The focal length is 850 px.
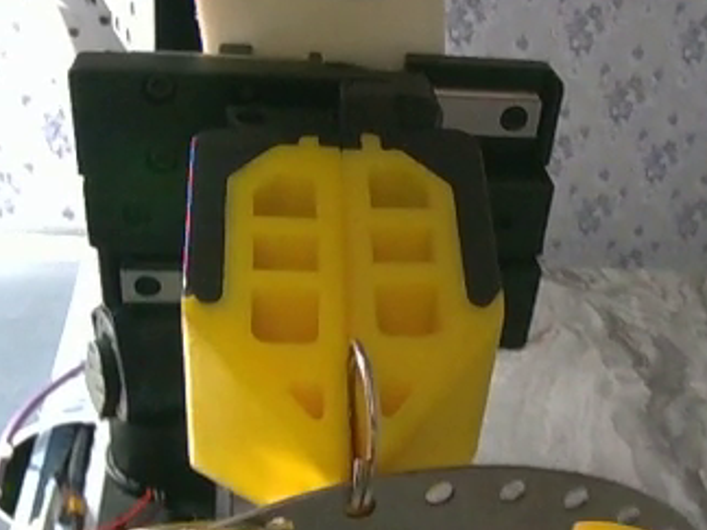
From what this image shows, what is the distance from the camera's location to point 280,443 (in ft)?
0.40

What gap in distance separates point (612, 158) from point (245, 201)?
76.2 cm

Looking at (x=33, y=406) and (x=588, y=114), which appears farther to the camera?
(x=588, y=114)

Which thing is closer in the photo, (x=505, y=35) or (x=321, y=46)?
(x=321, y=46)

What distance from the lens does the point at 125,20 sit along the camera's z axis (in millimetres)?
304

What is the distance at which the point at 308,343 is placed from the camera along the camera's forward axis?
132 millimetres

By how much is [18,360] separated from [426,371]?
586 millimetres

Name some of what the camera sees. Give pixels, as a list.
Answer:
- keyring (358, 391)

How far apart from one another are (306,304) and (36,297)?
2.104 feet

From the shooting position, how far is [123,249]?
0.608 feet

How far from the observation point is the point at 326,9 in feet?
0.58

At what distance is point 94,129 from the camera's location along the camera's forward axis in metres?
0.17

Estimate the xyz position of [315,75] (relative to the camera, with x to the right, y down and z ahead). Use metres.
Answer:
(-0.007, -0.038, 0.170)

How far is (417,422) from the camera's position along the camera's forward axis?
124 millimetres

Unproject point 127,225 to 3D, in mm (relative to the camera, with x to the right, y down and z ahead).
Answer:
(-47, -8, 182)

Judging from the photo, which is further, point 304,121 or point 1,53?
point 1,53

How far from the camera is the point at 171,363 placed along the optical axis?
1.556 ft

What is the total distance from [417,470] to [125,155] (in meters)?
0.09
